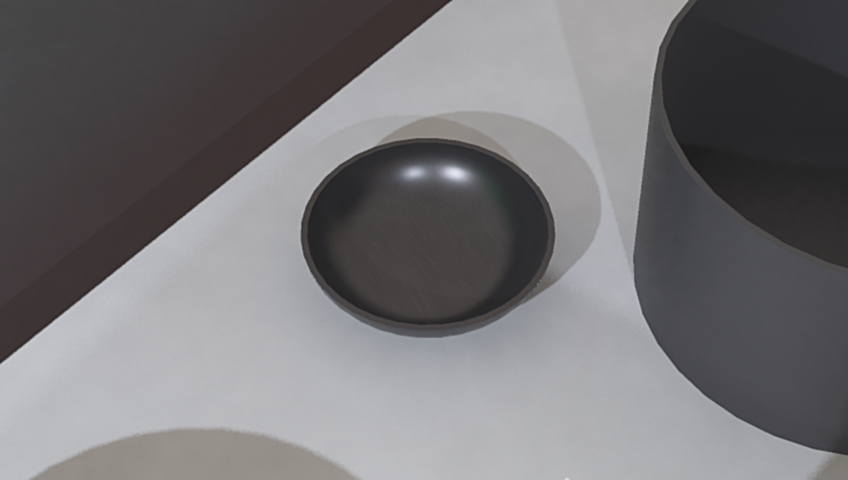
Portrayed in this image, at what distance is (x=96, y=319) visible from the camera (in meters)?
0.70

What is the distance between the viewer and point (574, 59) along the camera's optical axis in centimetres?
81.0

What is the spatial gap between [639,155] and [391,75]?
13.5cm

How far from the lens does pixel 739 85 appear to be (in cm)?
73.6

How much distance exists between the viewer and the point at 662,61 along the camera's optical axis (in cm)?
64.1

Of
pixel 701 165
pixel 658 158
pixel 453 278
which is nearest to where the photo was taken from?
pixel 658 158

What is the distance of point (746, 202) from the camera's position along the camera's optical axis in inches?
29.09

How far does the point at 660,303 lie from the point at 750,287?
0.07m

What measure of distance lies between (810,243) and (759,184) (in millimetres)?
42

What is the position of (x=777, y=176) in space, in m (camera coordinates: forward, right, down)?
(0.750, 0.170, -0.031)

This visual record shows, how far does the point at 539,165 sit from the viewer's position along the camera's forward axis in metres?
0.76

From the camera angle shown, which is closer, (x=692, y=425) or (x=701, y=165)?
(x=692, y=425)

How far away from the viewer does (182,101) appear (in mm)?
796

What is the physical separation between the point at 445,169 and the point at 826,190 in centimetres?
18.3

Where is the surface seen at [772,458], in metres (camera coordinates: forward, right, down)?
(0.651, 0.146, 0.091)

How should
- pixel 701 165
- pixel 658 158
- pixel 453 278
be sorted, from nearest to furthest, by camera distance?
pixel 658 158, pixel 453 278, pixel 701 165

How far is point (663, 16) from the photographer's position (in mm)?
832

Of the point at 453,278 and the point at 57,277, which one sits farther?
the point at 57,277

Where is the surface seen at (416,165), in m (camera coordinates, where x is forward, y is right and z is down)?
(0.736, -0.004, -0.035)

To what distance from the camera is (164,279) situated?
2.342 feet

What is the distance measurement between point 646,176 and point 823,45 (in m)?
0.14

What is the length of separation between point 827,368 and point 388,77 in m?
0.29

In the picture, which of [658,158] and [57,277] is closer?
[658,158]
